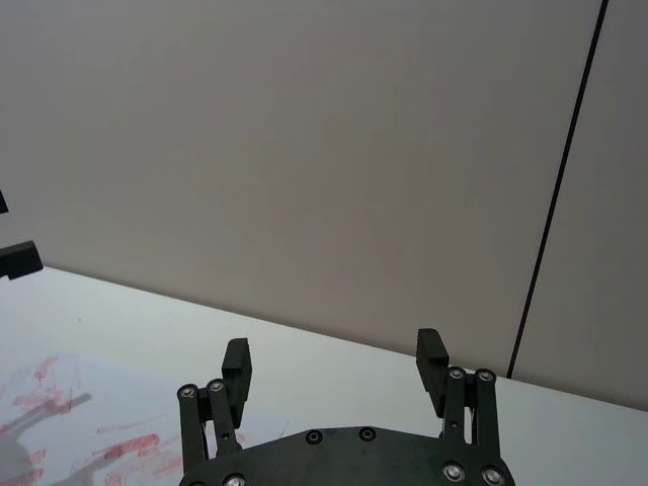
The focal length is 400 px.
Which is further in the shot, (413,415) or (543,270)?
(543,270)

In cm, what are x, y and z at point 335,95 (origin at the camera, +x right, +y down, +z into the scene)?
(1.0, -16.0, 43.0)

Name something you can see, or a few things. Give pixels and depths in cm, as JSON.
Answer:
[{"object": "paper", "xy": [62, 404], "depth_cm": 37.8}]

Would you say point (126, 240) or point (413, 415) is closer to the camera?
point (413, 415)

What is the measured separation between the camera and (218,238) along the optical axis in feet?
1.722

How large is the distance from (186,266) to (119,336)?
0.406 feet

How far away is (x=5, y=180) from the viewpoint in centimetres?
60.9

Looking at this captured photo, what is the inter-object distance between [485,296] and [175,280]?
412 millimetres

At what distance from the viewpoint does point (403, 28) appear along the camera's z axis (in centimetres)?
39.1

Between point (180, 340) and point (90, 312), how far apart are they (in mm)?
144

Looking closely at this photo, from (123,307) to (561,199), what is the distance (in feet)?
1.793

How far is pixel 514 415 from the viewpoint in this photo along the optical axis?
395 mm

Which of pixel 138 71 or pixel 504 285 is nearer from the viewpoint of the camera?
pixel 504 285

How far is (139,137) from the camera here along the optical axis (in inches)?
20.40

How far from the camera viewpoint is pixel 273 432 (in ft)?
1.188

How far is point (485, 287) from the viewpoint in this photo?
17.34 inches

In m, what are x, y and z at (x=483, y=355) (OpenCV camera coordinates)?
(0.184, 0.132, 0.463)

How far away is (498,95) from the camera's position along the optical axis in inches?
15.17
